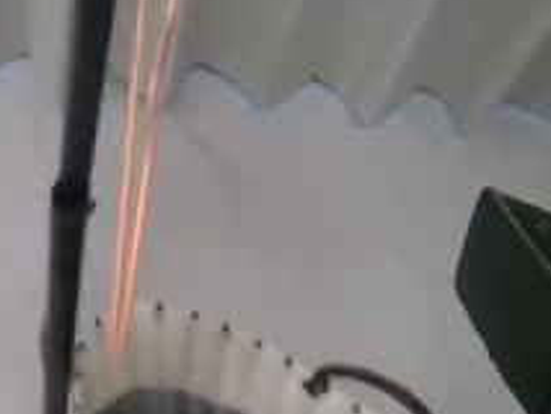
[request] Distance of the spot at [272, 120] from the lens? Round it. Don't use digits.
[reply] One hundred fifty-seven centimetres.
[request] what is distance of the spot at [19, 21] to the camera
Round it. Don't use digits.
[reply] One hundred thirty-nine centimetres.
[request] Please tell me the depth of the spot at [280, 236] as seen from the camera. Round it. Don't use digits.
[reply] One hundred forty-six centimetres.
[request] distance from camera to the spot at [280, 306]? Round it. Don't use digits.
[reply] One hundred thirty-eight centimetres.
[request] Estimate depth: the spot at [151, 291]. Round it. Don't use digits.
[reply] One hundred thirty-three centimetres.
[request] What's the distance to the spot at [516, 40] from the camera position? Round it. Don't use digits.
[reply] One hundred forty-eight centimetres.
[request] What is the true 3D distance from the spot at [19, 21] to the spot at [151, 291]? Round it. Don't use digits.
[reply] Fifty-one centimetres.
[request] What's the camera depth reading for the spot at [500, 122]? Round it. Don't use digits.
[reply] One hundred seventy centimetres.
